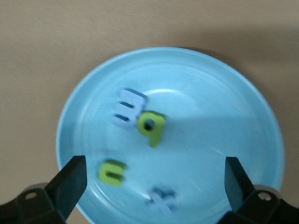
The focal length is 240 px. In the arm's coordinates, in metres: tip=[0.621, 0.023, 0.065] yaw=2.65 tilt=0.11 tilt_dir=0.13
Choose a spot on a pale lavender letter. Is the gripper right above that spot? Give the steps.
Pale lavender letter: at (128, 109)
Where the gripper would land: (165, 135)
Offset right in the image ≈ -0.033 m
Offset up in the image ≈ 0.028 m
Image right, in the arm's axes = (cos(yaw), sin(yaw)) = (cos(2.65), sin(2.65)) = (-0.882, 0.472)
Image up, in the arm's axes = (-sin(yaw), cos(yaw)) = (-0.472, -0.882)
Move = offset right × image right + offset up × image up = -0.033 × (-0.882, 0.472) + 0.028 × (-0.472, -0.882) = (0.016, -0.040) m
Goal = tip + move = (0.621, 0.023) + (0.016, -0.040) = (0.637, -0.017) m
Distance to move = √(0.016² + (-0.040)²) = 0.043 m
Lined up (within 0.02 m)? 0.043 ≥ 0.02, so no
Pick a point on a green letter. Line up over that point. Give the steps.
Green letter: at (152, 129)
Where the gripper would land: (165, 135)
Offset right in the image ≈ -0.011 m
Offset up in the image ≈ 0.009 m
Image right, in the arm's axes = (cos(yaw), sin(yaw)) = (cos(2.65), sin(2.65)) = (-0.882, 0.472)
Image up, in the arm's axes = (-sin(yaw), cos(yaw)) = (-0.472, -0.882)
Move = offset right × image right + offset up × image up = -0.011 × (-0.882, 0.472) + 0.009 × (-0.472, -0.882) = (0.005, -0.013) m
Goal = tip + move = (0.621, 0.023) + (0.005, -0.013) = (0.626, 0.010) m
Distance to move = √(0.005² + (-0.013)²) = 0.014 m
Already lined up (within 0.02 m)? 0.014 < 0.02, so yes
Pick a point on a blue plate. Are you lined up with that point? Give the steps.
Blue plate: at (217, 96)
Where the gripper would land: (165, 135)
Offset right in the image ≈ 0.049 m
Offset up in the image ≈ 0.038 m
Image right, in the arm's axes = (cos(yaw), sin(yaw)) = (cos(2.65), sin(2.65)) = (-0.882, 0.472)
Image up, in the arm's axes = (-sin(yaw), cos(yaw)) = (-0.472, -0.882)
Move = offset right × image right + offset up × image up = 0.049 × (-0.882, 0.472) + 0.038 × (-0.472, -0.882) = (-0.061, -0.010) m
Goal = tip + move = (0.621, 0.023) + (-0.061, -0.010) = (0.560, 0.013) m
Distance to move = √((-0.061)² + (-0.010)²) = 0.062 m
Lined up (within 0.02 m)? 0.062 ≥ 0.02, so no
